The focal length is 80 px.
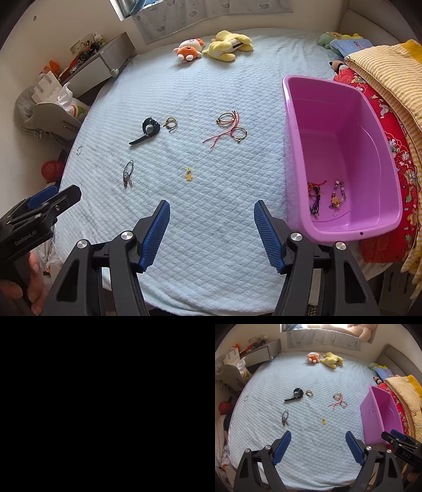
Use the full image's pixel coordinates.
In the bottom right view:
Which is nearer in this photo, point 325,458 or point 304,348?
point 325,458

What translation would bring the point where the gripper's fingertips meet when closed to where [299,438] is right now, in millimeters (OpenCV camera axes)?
(-99, 111, 254)

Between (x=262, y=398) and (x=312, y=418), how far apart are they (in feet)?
1.325

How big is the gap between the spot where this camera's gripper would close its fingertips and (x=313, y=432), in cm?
29.6

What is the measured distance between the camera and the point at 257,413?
1.380ft

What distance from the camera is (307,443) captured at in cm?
37.8

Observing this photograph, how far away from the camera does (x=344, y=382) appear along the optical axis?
650 mm

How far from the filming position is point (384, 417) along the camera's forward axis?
45.2 centimetres

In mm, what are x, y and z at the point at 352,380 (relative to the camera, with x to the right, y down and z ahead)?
(324, -289, 683)

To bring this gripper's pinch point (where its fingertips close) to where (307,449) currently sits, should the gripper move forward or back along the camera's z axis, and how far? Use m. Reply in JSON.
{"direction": "forward", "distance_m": 0.232}

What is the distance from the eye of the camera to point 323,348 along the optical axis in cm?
94.3

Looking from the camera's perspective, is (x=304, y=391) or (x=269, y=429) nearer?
(x=269, y=429)

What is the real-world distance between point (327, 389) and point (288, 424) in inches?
14.54

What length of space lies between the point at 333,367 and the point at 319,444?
0.736 m

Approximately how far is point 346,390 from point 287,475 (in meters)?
0.700

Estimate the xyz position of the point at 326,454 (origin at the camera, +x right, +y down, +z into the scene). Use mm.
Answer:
(42, 224, 359)

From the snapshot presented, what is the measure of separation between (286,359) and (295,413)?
785 mm

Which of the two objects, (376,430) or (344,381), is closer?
(376,430)

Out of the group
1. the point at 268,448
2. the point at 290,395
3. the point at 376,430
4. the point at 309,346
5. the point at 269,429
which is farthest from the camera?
the point at 309,346

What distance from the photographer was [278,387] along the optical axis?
1.790ft

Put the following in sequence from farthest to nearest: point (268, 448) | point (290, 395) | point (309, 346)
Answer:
point (309, 346)
point (290, 395)
point (268, 448)

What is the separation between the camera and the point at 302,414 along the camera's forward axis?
45.6 centimetres

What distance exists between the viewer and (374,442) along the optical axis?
31.2 cm

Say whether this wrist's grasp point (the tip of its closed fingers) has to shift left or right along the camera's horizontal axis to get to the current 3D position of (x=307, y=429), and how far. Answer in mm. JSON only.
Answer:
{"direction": "left", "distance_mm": 59}

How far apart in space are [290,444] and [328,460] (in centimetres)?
21.0

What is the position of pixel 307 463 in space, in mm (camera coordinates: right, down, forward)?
(-56, 265, 325)

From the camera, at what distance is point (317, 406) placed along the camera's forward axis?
1.623 ft
